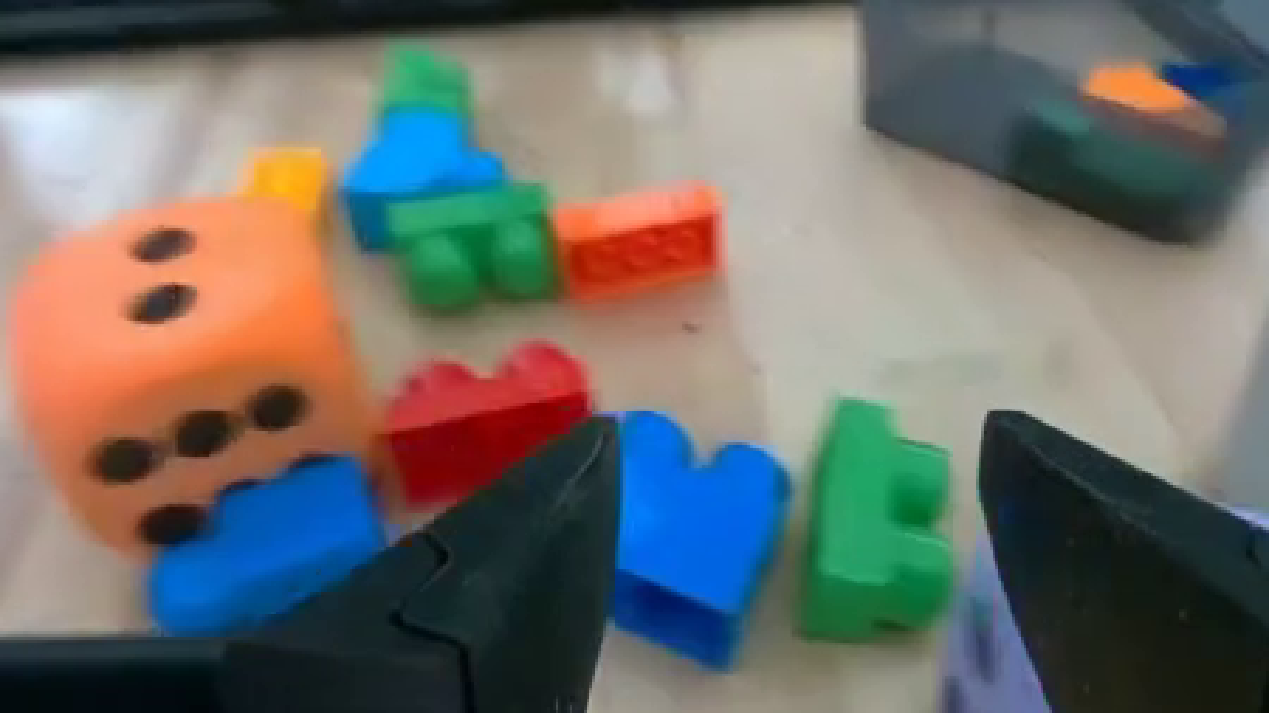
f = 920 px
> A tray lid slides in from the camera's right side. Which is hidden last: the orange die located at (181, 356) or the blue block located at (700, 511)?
The orange die.
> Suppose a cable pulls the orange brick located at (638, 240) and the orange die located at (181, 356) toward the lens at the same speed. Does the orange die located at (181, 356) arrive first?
Yes.
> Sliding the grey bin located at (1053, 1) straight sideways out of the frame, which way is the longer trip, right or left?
Left.
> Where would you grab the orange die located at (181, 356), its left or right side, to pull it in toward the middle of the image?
Right.
